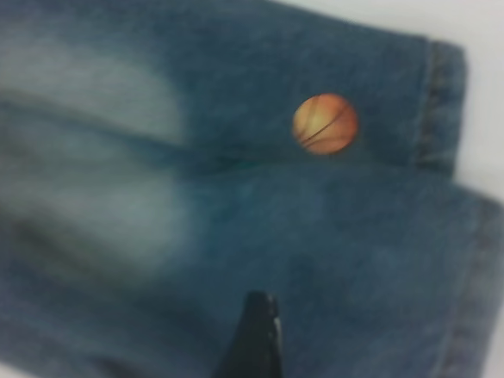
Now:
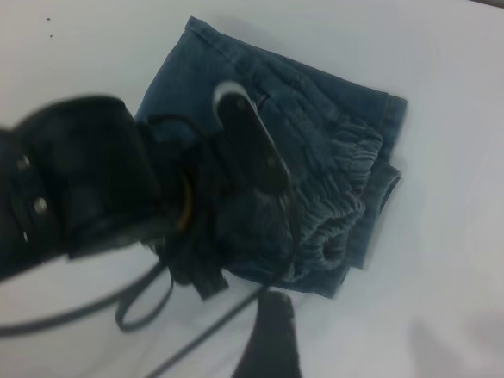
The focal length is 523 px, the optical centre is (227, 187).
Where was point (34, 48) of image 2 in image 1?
out of view
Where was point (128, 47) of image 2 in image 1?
out of view
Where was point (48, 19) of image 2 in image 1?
out of view
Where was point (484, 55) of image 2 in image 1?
out of view
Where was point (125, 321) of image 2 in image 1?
out of view
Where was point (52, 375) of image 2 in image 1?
out of view
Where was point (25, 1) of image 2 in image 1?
out of view
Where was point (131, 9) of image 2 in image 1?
out of view
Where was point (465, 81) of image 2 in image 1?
out of view
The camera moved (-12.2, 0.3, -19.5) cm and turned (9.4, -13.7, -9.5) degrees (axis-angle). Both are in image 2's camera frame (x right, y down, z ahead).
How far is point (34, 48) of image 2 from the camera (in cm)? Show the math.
Match in image 1: out of view, so can't triangulate
Estimated depth ≈ 68.1 cm
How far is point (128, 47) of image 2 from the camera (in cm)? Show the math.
Match in image 1: out of view, so can't triangulate
Estimated depth ≈ 63.1 cm
